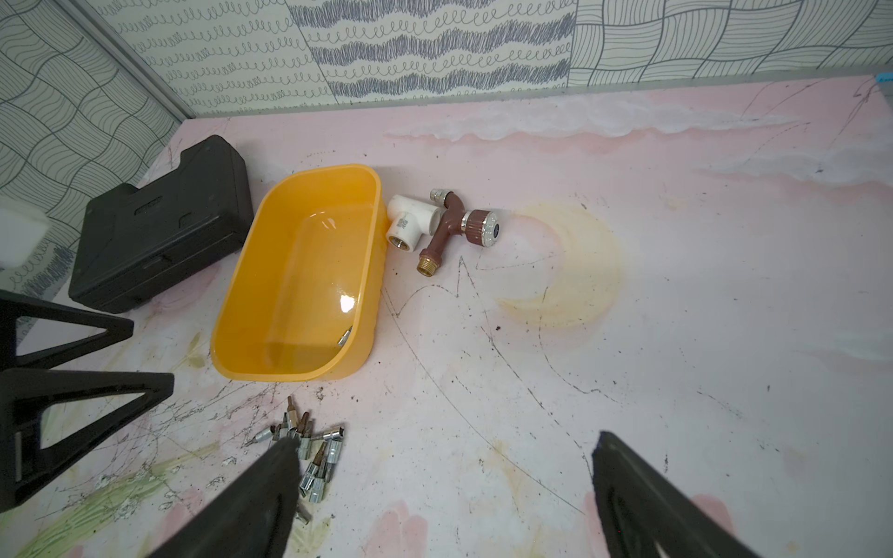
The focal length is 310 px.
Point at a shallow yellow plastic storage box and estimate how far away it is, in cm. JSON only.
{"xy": [305, 287], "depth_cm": 40.2}
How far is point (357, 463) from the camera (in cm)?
29.9
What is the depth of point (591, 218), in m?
0.360
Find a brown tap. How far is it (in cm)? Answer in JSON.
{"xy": [476, 223], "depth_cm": 34.7}
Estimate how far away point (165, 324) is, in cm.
42.9
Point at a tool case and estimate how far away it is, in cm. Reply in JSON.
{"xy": [156, 231], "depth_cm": 41.7}
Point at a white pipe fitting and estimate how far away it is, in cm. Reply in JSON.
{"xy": [414, 215], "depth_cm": 37.4}
